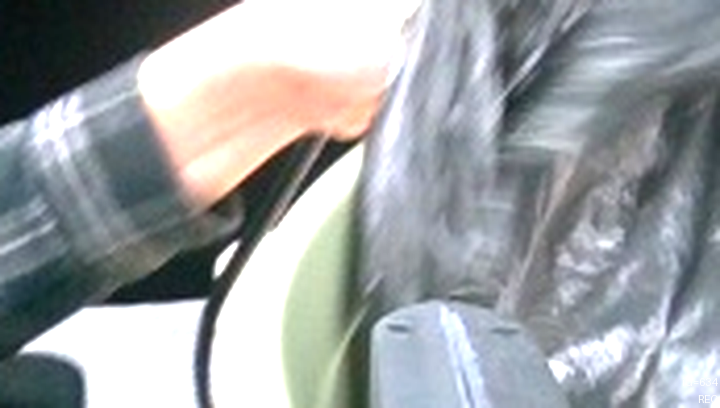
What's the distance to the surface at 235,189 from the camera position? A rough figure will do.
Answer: 16 inches
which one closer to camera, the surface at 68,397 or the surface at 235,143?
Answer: The surface at 235,143
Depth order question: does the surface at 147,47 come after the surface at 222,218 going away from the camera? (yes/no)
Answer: Yes
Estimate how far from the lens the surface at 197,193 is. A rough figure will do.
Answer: 15 inches
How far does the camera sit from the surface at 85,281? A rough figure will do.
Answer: 16 inches
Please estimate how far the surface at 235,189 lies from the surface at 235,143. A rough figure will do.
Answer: 1 inch
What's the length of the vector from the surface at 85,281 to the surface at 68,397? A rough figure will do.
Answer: 4 inches
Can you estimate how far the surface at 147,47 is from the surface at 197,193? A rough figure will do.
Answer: 32 inches
